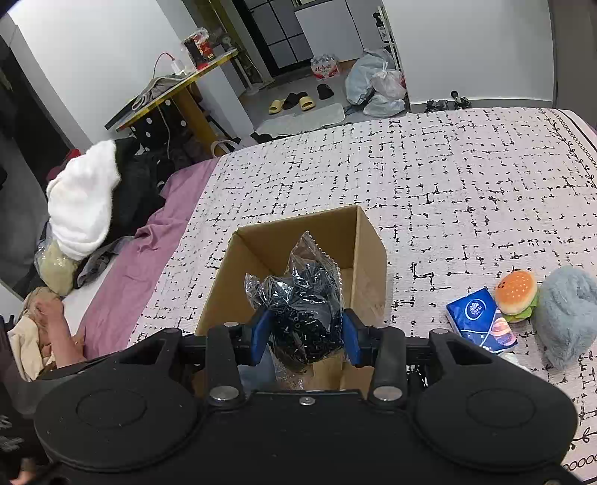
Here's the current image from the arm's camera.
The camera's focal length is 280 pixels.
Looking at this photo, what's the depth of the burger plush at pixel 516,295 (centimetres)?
around 20.9 cm
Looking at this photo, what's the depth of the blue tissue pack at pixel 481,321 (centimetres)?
around 21.7 cm
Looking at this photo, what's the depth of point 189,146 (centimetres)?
around 135.4 cm
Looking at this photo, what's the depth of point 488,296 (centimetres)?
around 23.2 cm
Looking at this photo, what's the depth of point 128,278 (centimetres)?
around 54.9 cm
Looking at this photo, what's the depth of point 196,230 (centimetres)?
around 56.1 cm
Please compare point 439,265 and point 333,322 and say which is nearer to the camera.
point 333,322
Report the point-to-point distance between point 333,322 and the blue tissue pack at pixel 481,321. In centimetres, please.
around 17.9 cm
